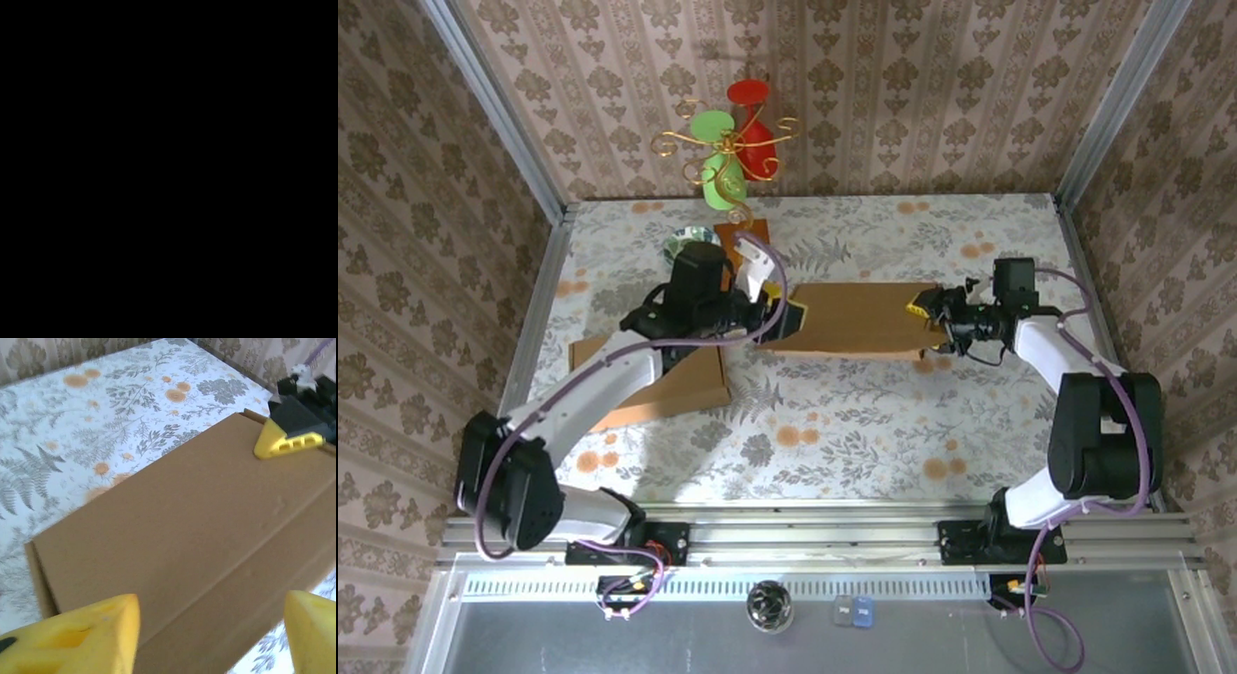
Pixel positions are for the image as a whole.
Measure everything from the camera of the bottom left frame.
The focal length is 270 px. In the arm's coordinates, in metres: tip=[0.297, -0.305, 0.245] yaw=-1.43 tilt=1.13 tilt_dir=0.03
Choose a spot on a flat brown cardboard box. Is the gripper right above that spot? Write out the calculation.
Flat brown cardboard box: at (191, 527)
Where the gripper would land: (175, 655)
Gap right in the picture ≈ 0.007 m
Gap up in the picture ≈ 0.097 m
Picture right, in the arm's axes = (cos(yaw), sin(yaw)) = (cos(-1.43), sin(-1.43)) = (0.140, -0.990)
Picture up, in the arm's axes = (-sin(yaw), cos(yaw)) = (0.990, 0.140)
Move = gap right × picture right + gap up × picture up = 0.007 × (0.140, -0.990) + 0.097 × (0.990, 0.140) = (0.097, 0.007) m
Goal = tip + move = (0.297, -0.305) + (0.097, 0.007) = (0.394, -0.298) m
Distance to move = √(0.097² + 0.007²) = 0.097 m
Lined up (within 0.02 m)? 0.097 ≥ 0.02, so no
